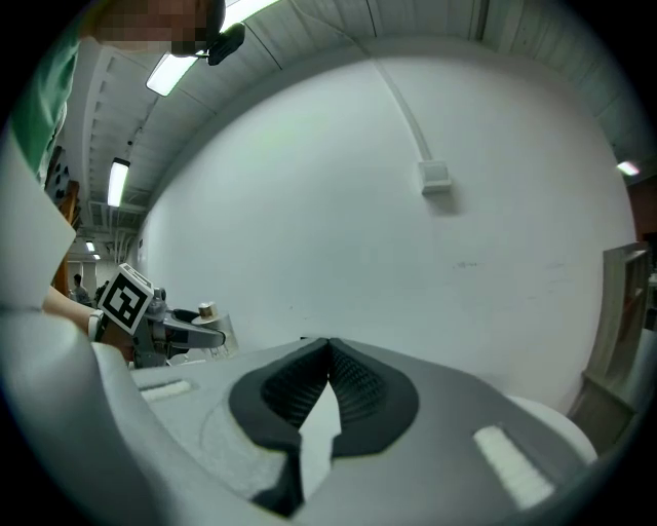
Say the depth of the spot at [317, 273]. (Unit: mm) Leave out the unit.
513
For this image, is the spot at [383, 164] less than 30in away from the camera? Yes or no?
yes
